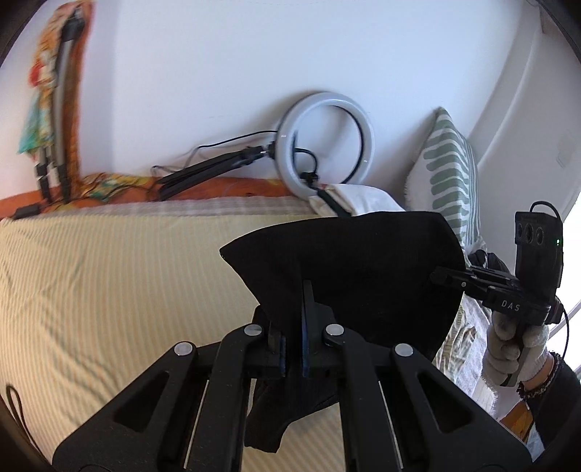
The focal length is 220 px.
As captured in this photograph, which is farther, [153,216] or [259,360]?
[153,216]

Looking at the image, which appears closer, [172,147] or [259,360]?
[259,360]

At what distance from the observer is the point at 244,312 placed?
24.2cm

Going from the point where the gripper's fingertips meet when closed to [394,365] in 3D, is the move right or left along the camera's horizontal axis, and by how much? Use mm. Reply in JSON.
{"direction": "right", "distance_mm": 34}

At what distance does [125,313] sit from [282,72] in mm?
421

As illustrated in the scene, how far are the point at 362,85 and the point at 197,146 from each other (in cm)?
36.6

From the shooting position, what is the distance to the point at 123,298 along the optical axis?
186 mm

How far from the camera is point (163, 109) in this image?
0.28m

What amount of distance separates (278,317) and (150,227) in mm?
268

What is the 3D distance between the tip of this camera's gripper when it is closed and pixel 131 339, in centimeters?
17.4

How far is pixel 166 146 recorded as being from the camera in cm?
32.1

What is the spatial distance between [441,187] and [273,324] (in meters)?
0.71

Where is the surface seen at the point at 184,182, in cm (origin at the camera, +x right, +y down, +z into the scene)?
(-17.6, -8.4, 33.4)

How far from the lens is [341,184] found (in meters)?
0.41

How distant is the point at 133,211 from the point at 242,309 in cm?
22.5

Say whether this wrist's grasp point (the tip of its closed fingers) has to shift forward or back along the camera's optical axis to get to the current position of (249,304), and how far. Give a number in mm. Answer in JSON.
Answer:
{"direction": "forward", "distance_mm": 121}

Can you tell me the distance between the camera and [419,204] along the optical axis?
0.65 m

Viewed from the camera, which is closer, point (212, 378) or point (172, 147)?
point (212, 378)

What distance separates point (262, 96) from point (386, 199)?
32.6cm

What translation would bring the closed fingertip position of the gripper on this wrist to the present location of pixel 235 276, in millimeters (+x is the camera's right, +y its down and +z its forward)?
(-70, 19, 144)

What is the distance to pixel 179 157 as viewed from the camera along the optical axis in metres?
0.35

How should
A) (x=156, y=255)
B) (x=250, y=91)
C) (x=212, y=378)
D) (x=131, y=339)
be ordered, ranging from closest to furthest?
1. (x=212, y=378)
2. (x=131, y=339)
3. (x=156, y=255)
4. (x=250, y=91)

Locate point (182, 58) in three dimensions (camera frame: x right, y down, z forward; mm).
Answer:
(-164, -264, 232)

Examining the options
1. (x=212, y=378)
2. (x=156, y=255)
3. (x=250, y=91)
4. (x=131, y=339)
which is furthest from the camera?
(x=250, y=91)

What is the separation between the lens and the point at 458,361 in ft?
0.92

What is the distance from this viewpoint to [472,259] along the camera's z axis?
0.61 m

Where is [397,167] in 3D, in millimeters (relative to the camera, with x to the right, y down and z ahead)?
(357, -222, 677)
